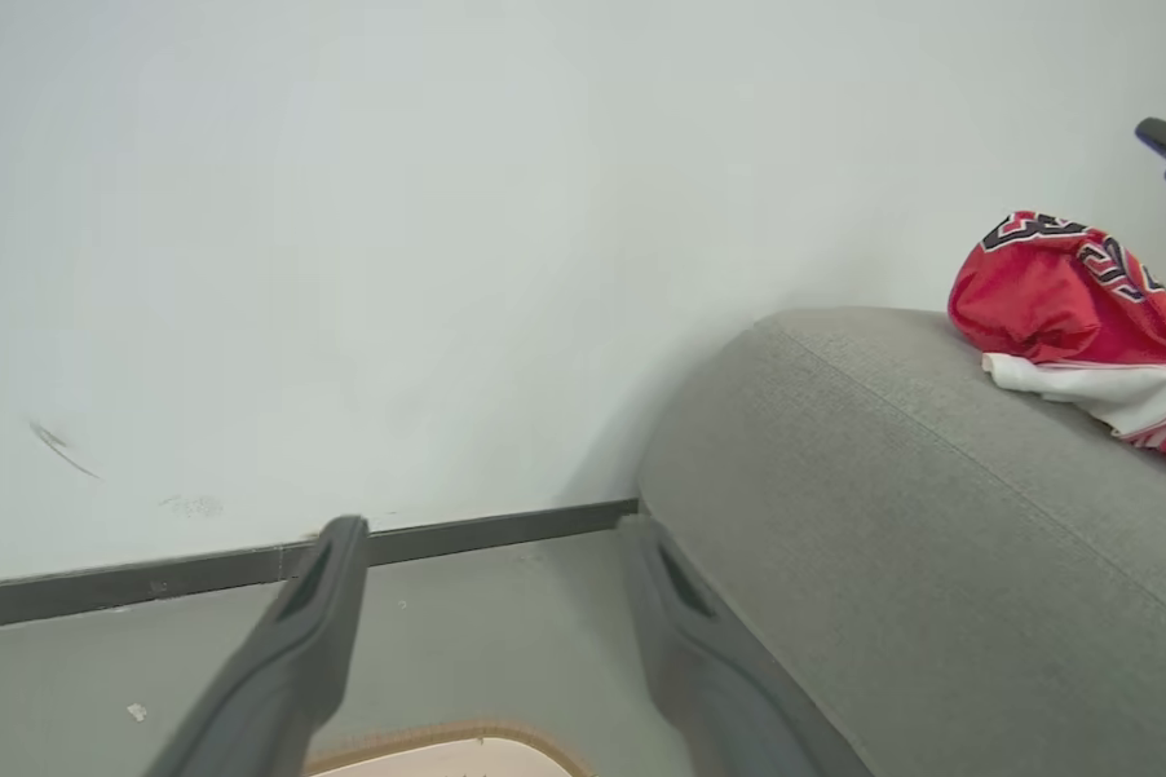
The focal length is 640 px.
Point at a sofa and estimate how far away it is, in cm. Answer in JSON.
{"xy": [972, 581], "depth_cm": 39.9}
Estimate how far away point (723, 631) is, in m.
0.079
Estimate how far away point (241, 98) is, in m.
0.357
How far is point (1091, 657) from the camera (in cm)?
35.0
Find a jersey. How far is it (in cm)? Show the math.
Position in the image: (1076, 314)
Edge pixels: (1091, 416), (1152, 277)
Apparent size = sqrt((1152 - 1091)**2 + (416 - 277)**2) = 152 px
Actual size ~ 9.7 cm
Distance from the camera = focal length * actual size / apparent size = 640 * 9.7 / 152 = 40.8 cm
